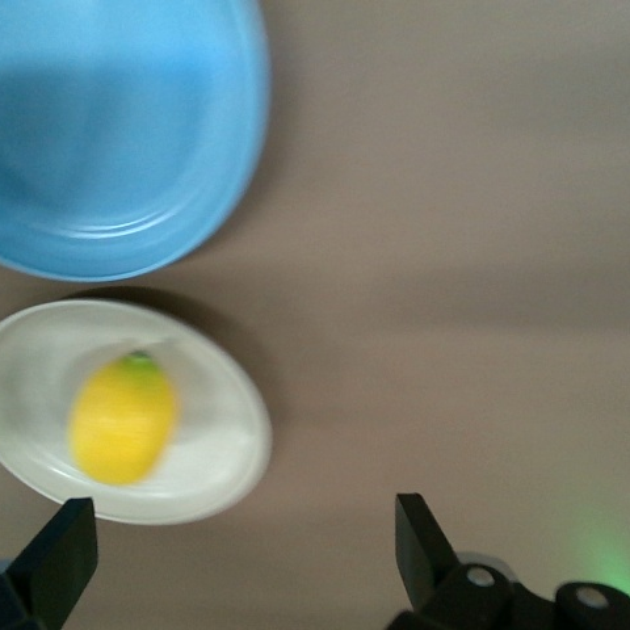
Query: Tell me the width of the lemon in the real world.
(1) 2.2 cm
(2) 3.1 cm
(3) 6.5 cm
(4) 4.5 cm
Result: (3) 6.5 cm
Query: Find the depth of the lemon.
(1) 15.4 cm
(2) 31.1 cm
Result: (2) 31.1 cm
